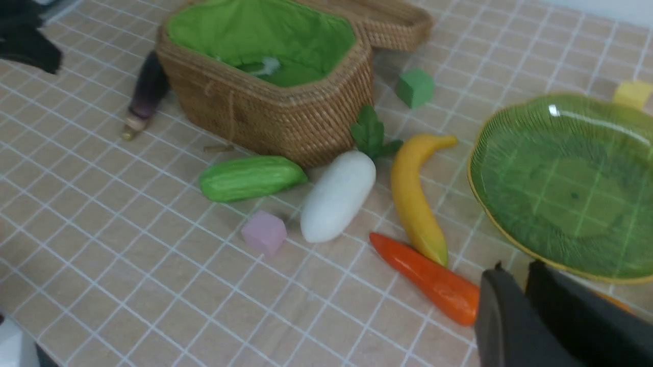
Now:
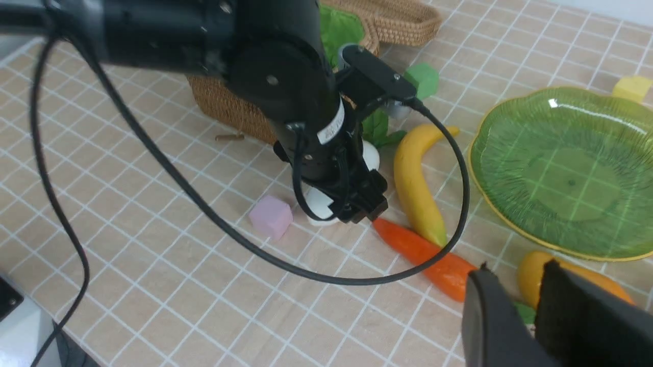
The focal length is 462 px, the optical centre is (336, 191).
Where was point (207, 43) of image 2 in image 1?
moved
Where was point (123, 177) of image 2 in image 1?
[108, 190]
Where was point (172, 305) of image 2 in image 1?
[161, 327]
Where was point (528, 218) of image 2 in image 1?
[532, 235]
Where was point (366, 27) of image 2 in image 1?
[357, 31]
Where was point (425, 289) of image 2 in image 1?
[427, 312]
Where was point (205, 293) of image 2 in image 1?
[196, 314]
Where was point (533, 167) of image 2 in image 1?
[534, 179]
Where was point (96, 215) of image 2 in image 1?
[80, 230]
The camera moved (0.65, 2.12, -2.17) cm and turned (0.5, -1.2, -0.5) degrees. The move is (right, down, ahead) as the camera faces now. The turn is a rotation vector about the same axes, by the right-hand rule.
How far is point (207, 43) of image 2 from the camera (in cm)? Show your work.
Match in image 1: it moved, so can't triangulate
Estimated depth ≈ 25.2 cm
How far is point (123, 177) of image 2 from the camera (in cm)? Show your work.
Match in image 1: (108, 190)
Lens distortion: small
With the camera's turn undone = (108, 190) rotated by (-0.5, 1.2, 0.5) degrees = (120, 192)
Disparity in y = 192 - 177 = 15 px
Pixels from centre = 192 - 191 = 1 px
Depth = (focal length * move down - pixels from centre * move ahead) / disparity = (462 * 2.12 - 1 * (-2.17)) / 15 = (979.44 - (-2.17)) / 15 = 981.61 / 15 = 65.4 cm
